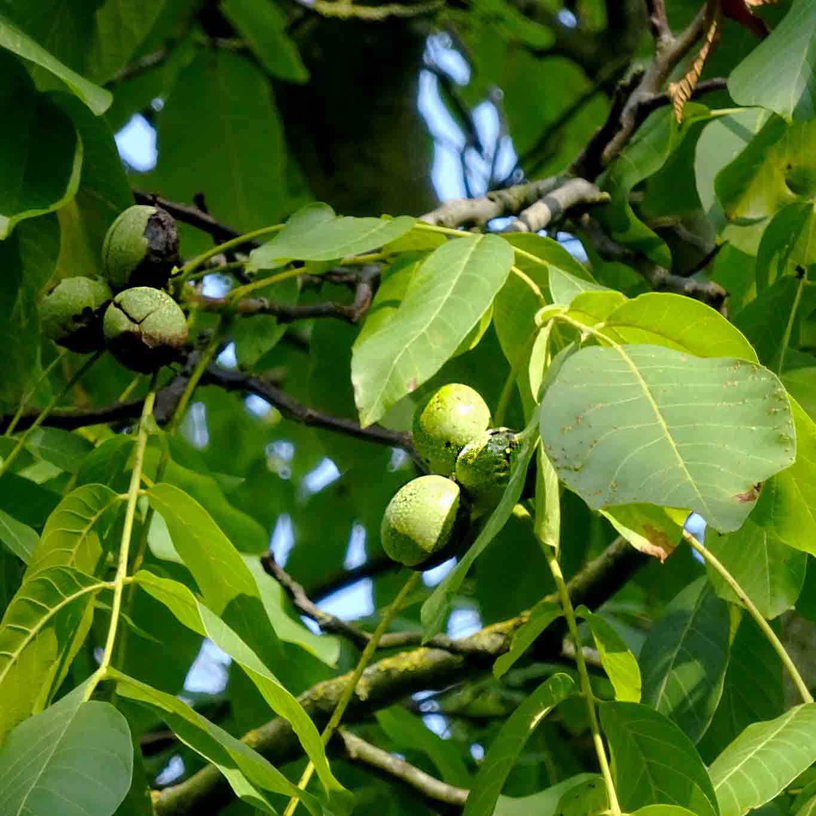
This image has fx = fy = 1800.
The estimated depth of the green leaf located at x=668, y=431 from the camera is 785 mm.
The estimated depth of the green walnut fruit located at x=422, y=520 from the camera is 878 mm.
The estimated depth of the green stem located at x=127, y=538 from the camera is 886 mm.
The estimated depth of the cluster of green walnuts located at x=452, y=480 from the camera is 907 mm.
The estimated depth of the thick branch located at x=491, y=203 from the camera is 1241 mm.
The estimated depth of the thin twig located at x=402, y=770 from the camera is 1250 mm.
